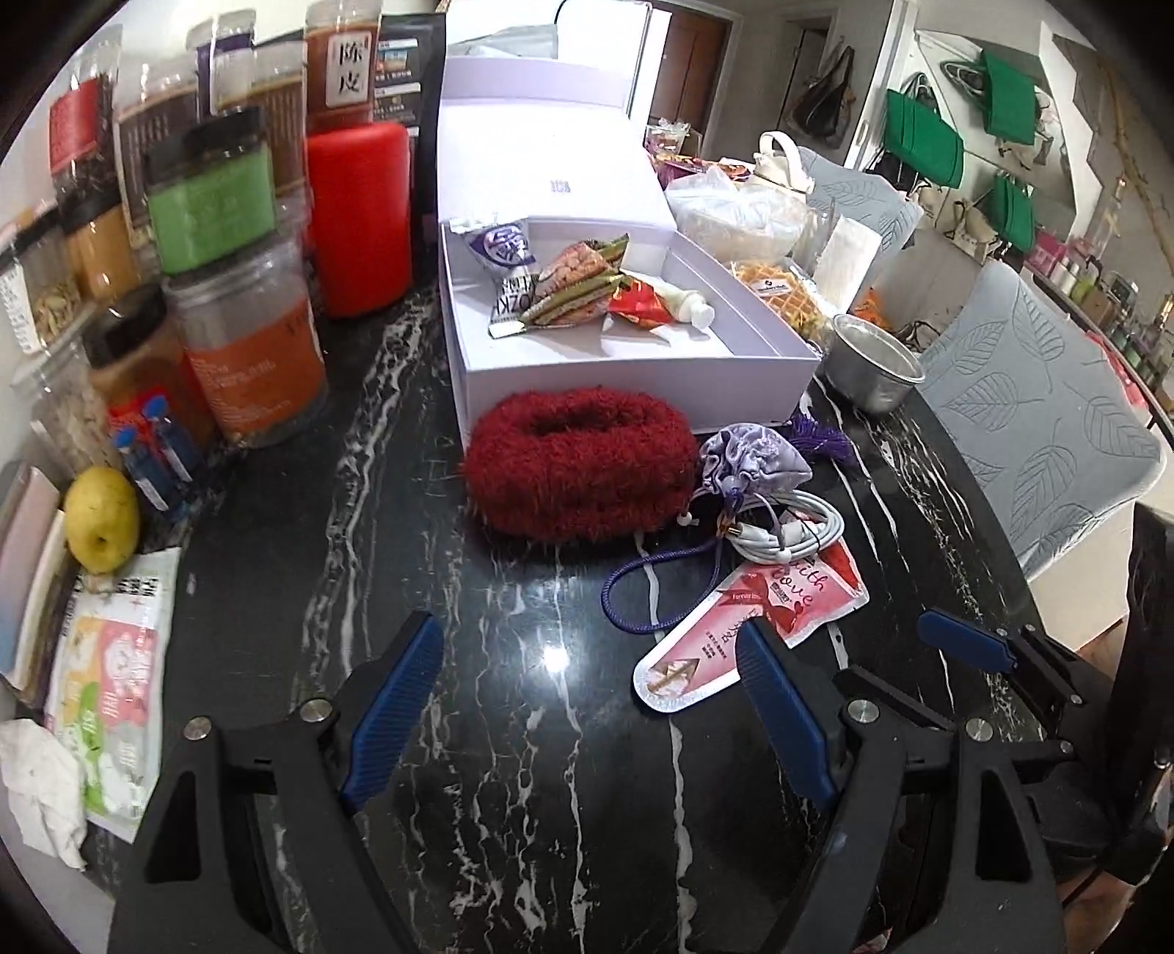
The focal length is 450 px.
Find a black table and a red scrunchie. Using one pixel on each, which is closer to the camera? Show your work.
Black table: pixel (514, 808), depth: about 13.3 cm
Red scrunchie: pixel (580, 463), depth: about 18.0 cm
Depths: 13.3 < 18.0
Closer to the camera: black table
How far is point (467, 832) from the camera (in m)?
0.12
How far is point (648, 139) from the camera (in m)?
0.67
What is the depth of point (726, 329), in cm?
33.6
